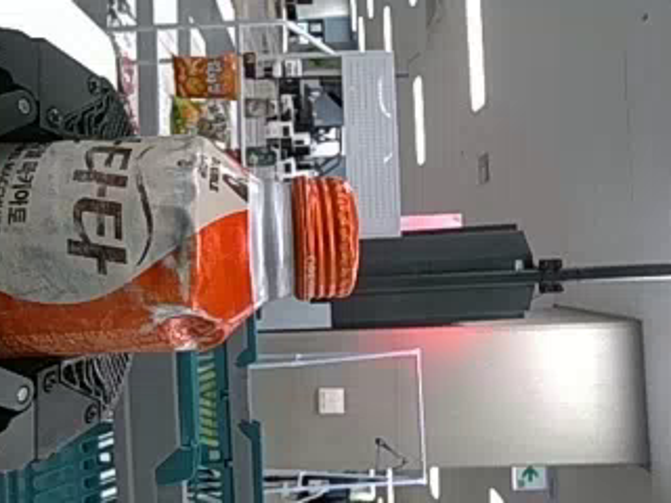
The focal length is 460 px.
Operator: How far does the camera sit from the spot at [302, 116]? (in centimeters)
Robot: About 838 centimetres.
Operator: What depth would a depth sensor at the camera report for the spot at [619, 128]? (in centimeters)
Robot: Its depth is about 247 centimetres.
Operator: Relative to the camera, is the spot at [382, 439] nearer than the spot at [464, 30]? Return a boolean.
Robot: true
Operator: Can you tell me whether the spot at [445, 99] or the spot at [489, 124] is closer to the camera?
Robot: Closer: the spot at [489, 124]
